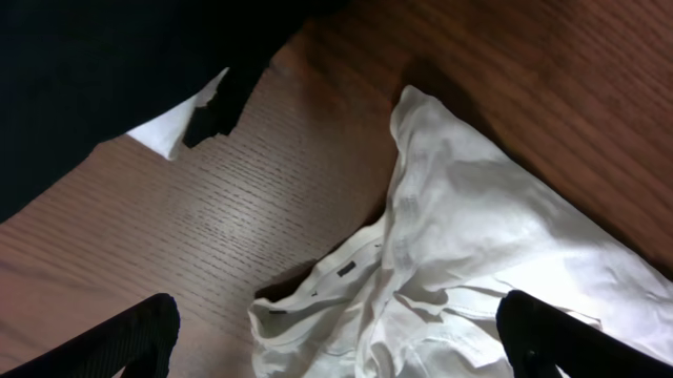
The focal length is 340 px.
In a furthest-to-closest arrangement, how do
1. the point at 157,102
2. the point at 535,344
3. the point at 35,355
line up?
the point at 35,355 > the point at 157,102 > the point at 535,344

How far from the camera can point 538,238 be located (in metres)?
0.192

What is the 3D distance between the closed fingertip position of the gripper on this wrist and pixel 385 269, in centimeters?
11.6

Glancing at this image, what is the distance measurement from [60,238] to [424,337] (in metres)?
0.247

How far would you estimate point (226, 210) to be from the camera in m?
0.218

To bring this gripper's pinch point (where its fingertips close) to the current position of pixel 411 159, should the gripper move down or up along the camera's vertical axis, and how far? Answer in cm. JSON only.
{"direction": "up", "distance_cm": 5.1}

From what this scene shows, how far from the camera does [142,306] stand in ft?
0.264

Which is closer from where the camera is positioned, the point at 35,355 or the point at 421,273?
the point at 421,273

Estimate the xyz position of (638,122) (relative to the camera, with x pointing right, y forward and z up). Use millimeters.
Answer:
(186, 210, 42)

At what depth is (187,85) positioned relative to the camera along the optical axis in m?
0.121

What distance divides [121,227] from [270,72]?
0.455ft

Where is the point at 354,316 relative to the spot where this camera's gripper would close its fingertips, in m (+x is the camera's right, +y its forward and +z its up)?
(0.011, 0.129, -0.050)

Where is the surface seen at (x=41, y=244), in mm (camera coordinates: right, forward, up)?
(-194, 221, -35)

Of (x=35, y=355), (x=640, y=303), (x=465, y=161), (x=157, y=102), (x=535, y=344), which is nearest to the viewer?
(x=535, y=344)

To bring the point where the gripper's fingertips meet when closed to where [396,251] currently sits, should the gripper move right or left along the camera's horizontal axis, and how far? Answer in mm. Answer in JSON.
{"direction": "right", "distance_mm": 35}

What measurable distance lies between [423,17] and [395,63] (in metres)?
0.028

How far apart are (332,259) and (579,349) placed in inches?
6.73

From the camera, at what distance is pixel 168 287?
0.763 feet

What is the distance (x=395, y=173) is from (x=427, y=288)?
74 mm

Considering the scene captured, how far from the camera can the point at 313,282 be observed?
0.769 ft

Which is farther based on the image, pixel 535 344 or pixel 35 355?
pixel 35 355

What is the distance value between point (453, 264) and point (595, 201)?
0.111m

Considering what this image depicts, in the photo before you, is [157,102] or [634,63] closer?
[157,102]

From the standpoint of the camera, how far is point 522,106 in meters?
0.205

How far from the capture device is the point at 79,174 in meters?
0.209

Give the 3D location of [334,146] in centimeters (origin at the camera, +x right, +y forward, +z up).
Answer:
(-0.3, 20.8, 2.7)

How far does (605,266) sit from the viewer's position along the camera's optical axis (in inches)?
8.27
